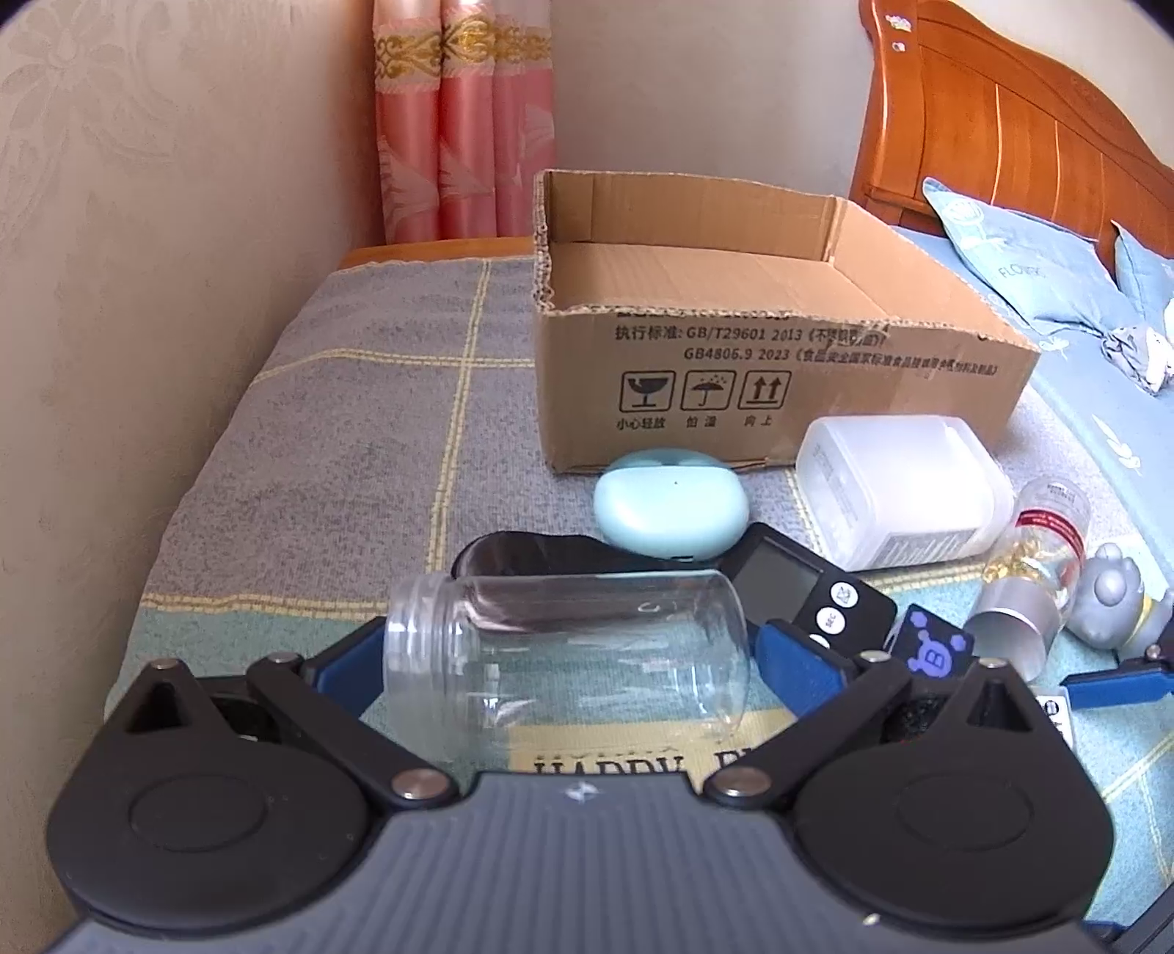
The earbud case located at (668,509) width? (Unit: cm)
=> 6.0 centimetres
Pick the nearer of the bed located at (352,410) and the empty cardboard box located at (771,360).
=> the empty cardboard box
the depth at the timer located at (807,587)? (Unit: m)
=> 0.187 metres
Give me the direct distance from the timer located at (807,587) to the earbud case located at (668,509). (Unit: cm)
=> 6.0 centimetres
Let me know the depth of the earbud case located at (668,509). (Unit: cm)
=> 19.5 centimetres
